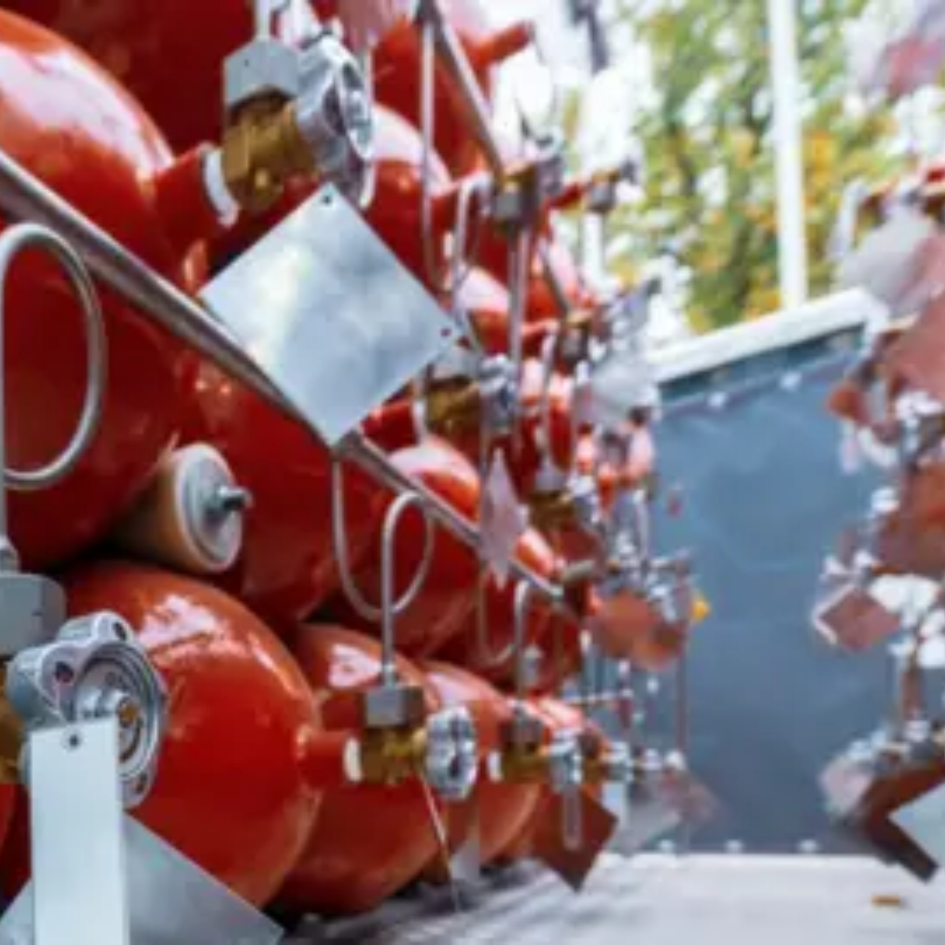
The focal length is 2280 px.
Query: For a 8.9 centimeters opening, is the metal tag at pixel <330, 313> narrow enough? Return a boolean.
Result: false
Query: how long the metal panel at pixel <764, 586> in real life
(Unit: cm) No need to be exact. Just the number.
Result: 100
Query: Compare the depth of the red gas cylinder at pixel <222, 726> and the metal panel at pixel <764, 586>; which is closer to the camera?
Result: red gas cylinder
